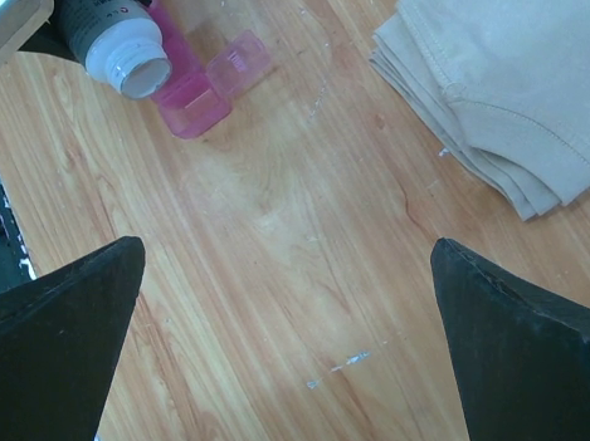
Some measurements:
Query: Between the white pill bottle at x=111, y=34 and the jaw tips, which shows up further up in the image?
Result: the white pill bottle at x=111, y=34
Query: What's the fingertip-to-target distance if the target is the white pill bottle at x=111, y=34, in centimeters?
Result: 19.2
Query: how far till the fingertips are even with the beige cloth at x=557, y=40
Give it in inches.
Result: 5.9
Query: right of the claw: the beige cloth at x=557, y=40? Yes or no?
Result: yes
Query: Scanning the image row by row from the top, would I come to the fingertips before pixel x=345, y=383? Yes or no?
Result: yes
